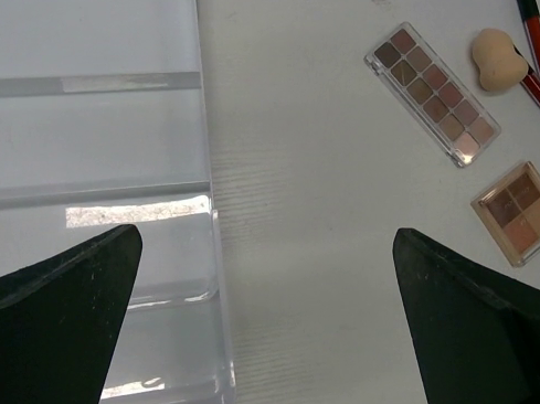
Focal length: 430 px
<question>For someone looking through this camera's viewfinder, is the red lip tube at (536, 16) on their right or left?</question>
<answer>right</answer>
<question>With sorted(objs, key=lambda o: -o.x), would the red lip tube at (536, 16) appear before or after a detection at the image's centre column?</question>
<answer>before</answer>
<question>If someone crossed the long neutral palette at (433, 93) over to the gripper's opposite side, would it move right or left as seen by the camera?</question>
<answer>left</answer>
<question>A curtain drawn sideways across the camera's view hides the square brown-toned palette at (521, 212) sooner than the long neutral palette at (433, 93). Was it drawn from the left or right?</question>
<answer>right</answer>
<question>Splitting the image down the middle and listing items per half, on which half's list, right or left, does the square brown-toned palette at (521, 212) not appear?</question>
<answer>left</answer>
